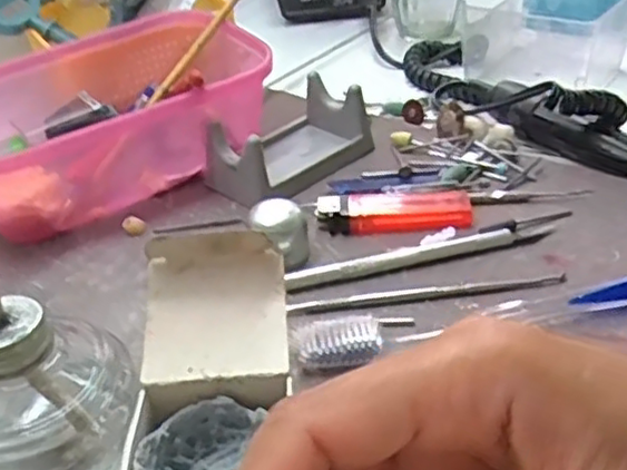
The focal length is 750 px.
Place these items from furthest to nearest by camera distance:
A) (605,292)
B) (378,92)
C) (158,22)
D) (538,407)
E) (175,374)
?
(378,92)
(158,22)
(605,292)
(175,374)
(538,407)

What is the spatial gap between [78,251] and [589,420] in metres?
0.313

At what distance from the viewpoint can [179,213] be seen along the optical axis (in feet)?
1.393

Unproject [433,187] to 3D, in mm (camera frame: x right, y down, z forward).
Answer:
(66, -26, 414)

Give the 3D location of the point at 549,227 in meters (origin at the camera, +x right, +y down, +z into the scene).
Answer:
(0.119, -0.004, 0.382)

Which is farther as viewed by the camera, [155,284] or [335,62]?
[335,62]

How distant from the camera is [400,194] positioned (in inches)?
16.12

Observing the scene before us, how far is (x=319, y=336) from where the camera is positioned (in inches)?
12.39

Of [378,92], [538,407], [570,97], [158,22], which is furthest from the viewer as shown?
[378,92]

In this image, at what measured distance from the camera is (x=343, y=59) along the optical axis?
593mm

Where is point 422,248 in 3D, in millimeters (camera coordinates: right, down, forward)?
(53, 7, 368)

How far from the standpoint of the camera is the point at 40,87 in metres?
0.465

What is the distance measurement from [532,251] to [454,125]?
12.0 cm

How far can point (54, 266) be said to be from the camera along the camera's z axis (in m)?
0.393

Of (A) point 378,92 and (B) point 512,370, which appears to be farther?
(A) point 378,92

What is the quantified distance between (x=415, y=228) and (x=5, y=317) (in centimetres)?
21.4

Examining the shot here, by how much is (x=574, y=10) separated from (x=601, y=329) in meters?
0.355

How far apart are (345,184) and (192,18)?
0.167m

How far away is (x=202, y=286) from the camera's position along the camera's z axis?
0.285 metres

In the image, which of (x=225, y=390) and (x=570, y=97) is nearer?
(x=225, y=390)

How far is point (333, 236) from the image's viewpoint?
1.286 feet

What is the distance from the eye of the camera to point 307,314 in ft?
1.119

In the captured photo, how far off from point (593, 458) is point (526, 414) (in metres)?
0.014
